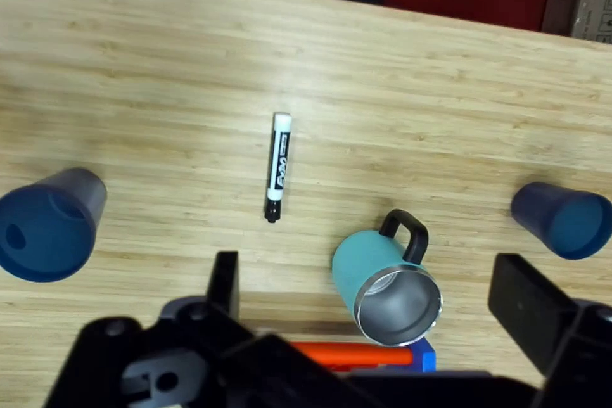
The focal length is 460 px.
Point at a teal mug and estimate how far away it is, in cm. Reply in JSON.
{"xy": [389, 287], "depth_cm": 52.8}
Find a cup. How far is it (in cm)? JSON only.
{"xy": [43, 218], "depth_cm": 40.5}
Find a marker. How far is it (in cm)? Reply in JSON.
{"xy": [282, 120], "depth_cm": 48.6}
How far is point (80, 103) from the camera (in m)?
0.470
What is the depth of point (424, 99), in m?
0.515
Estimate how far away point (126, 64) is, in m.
0.463
